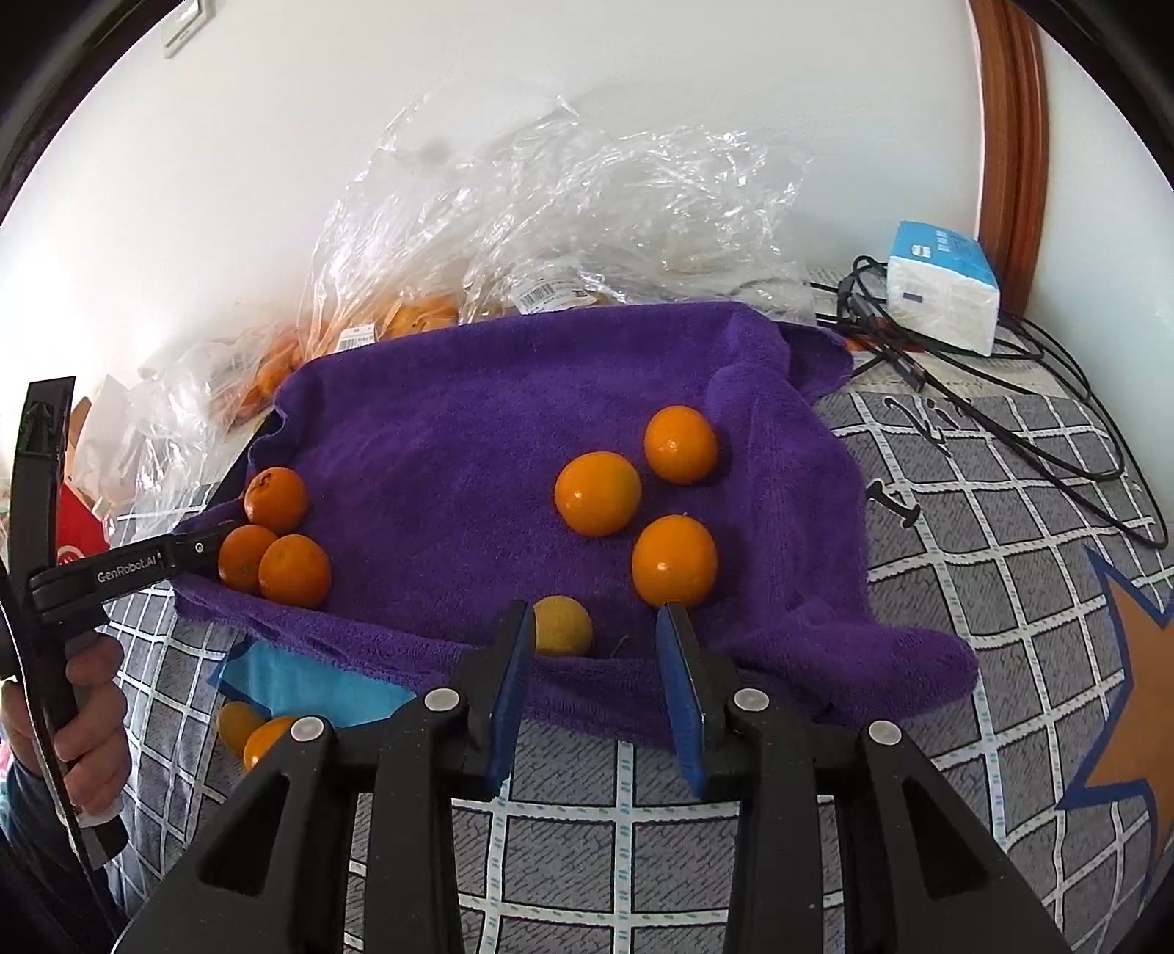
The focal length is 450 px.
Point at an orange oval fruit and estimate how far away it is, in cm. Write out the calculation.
Location: (596, 488)
Edge pixels: (557, 507), (639, 480)
Size in the image = √((639 - 557)² + (507 - 480)²) = 86 px
Real size ≈ 3.4 cm
Distance from the camera = focal length · real size / size in the image = 450 · 3.4 / 86 = 17.8 cm
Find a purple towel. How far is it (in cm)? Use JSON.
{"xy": [430, 448], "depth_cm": 24.4}
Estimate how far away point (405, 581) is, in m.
0.189
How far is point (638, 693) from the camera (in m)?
0.115
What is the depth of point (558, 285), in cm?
28.2
